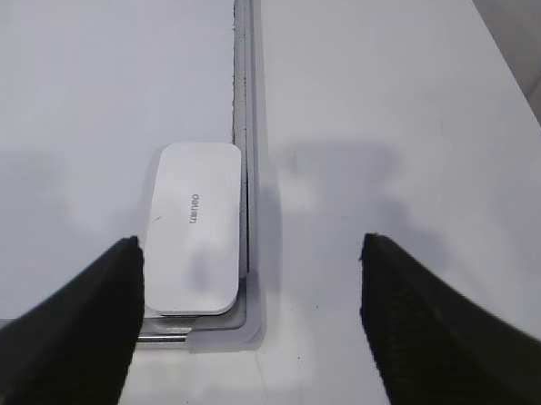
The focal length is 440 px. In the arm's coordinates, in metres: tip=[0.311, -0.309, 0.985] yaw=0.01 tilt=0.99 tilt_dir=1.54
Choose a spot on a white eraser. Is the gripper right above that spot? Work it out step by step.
White eraser: at (195, 228)
Going straight down, the gripper lands at: (228, 373)
Error right in the image ≈ -0.025 m
Error up in the image ≈ 0.081 m
Image right, in the arm's axes = (cos(yaw), sin(yaw)) = (cos(0.01), sin(0.01)) = (1.000, 0.010)
Image up, in the arm's axes = (-sin(yaw), cos(yaw)) = (-0.010, 1.000)
Move = error right * image right + error up * image up = -0.025 * (1.000, 0.010) + 0.081 * (-0.010, 1.000) = (-0.026, 0.081) m
Goal = tip + move = (0.311, -0.309) + (-0.026, 0.081) = (0.285, -0.228) m
Distance to move = sqrt((-0.026)^2 + 0.081^2) = 0.085 m
Lined up (within 0.02 m)? 0.085 >= 0.02, so no
